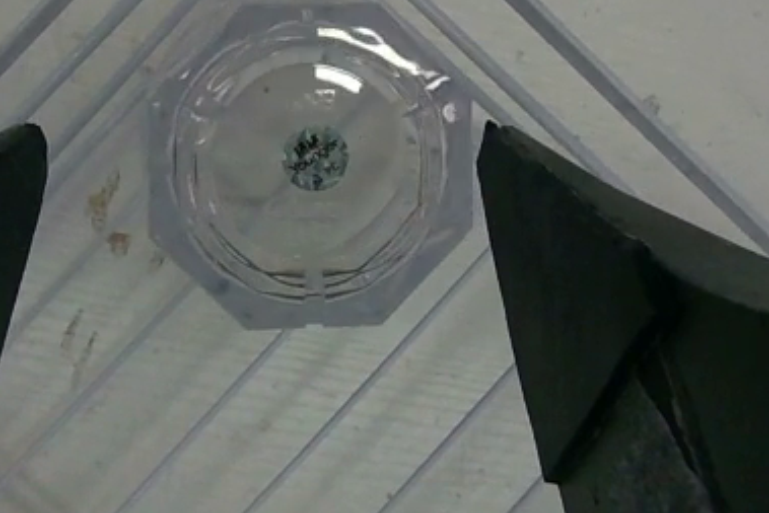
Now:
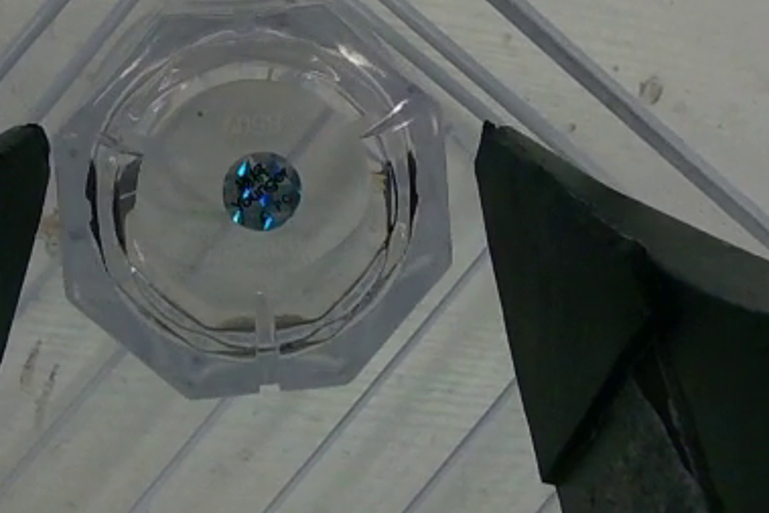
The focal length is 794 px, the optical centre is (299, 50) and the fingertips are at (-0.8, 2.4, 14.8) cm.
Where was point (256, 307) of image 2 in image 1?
[306, 256]
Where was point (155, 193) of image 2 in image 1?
[226, 154]
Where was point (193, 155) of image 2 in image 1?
[259, 123]
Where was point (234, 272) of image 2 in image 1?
[288, 226]
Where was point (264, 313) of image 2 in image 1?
[312, 262]
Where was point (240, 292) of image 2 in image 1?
[292, 243]
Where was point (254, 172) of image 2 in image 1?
[309, 141]
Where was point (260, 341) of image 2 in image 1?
[308, 287]
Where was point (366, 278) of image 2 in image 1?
[397, 239]
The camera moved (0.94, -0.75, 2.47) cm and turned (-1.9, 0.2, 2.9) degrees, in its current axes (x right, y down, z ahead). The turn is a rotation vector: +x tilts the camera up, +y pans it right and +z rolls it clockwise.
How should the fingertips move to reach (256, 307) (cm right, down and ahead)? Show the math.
In image 1: (306, 256)
Lens distortion: small
Without the rotation = (306, 256) rotated by (1.9, -0.2, -2.9) degrees = (313, 228)
Disparity in y = 228 − 307 = -79 px
Pixels from centre = 228 − 50 = 178 px
Depth = (focal length × move down − pixels from centre × move ahead) ÷ disparity = (794 × (-0.75) − 178 × 2.47) ÷ (-79) = (-595.5 − 439.66) ÷ (-79) = -1035.16 ÷ (-79) = 13.1 cm
Right of the camera = (x − centre x) × depth ÷ focal length = (256 − 299) × 13.1 ÷ 794 = -0.7 cm
Down from the camera = (y − centre y) × depth ÷ focal length = (307 − 50) × 13.1 ÷ 794 = 4.2 cm
From the fingertips = (right, down, depth) − fingertips = (-0.7, 4.2, 13.1) − (-0.8, 2.4, 14.8) = (0.1, 1.8, -1.7) cm
If I closed now, would that point be between the fingertips? yes
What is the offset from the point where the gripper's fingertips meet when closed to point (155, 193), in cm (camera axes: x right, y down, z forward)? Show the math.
In image 1: (226, 154)
Lens distortion: small
Without the rotation = (226, 154) rotated by (1.9, -0.2, -2.9) degrees = (228, 131)
Disparity in x = 228 − 155 = 73 px
Pixels from centre = 228 − 299 = -71 px
Depth = (focal length × move right − pixels from centre × move ahead) ÷ disparity = (794 × 0.94 − (-71) × 2.47) ÷ 73 = (746.36 − (-175.37)) ÷ 73 = 921.73 ÷ 73 = 12.6 cm
Right of the camera = (x − centre x) × depth ÷ focal length = (155 − 299) × 12.6 ÷ 794 = -2.3 cm
Down from the camera = (y − centre y) × depth ÷ focal length = (193 − 50) × 12.6 ÷ 794 = 2.3 cm
From the fingertips = (right, down, depth) − fingertips = (-2.3, 2.3, 12.6) − (-0.8, 2.4, 14.8) = (-1.5, -0.1, -2.2) cm
If I closed now, would that point be between the fingertips? maybe
